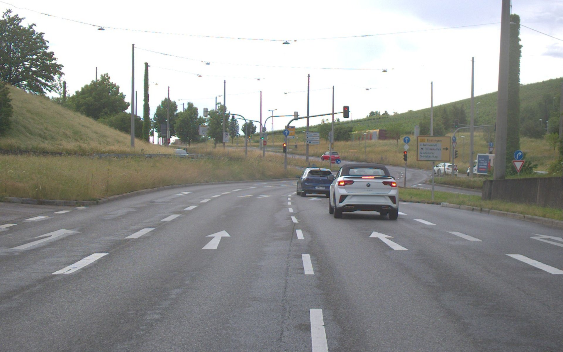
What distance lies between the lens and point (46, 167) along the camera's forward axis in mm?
35201

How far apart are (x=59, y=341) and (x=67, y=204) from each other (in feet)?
74.0

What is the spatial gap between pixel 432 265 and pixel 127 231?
7.92 metres

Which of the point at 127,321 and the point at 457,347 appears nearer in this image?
the point at 457,347

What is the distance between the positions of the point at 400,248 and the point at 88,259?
17.3 feet

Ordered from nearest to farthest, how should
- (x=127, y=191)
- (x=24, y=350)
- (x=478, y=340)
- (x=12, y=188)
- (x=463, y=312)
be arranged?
(x=24, y=350)
(x=478, y=340)
(x=463, y=312)
(x=12, y=188)
(x=127, y=191)

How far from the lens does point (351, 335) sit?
27.8 feet

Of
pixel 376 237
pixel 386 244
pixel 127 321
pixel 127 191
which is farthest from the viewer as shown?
pixel 127 191

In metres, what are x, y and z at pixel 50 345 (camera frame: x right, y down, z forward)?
(-1.84, 1.38, 8.07)

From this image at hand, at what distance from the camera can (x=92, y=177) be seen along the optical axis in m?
34.3

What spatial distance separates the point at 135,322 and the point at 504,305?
149 inches

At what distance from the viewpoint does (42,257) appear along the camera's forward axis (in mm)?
15172

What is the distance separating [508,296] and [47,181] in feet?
78.2

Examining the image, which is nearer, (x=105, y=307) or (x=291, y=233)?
(x=105, y=307)

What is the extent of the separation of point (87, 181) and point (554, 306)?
83.8ft

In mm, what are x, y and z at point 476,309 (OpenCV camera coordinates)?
(1962, 1352, 10004)

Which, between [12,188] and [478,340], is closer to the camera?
[478,340]

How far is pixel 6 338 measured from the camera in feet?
27.4

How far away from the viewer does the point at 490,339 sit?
8.42 metres

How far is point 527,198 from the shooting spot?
35711 millimetres

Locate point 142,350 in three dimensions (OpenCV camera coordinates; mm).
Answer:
(-1068, 1372, 7811)

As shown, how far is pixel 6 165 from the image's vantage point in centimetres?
3654

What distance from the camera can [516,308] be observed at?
10095 mm
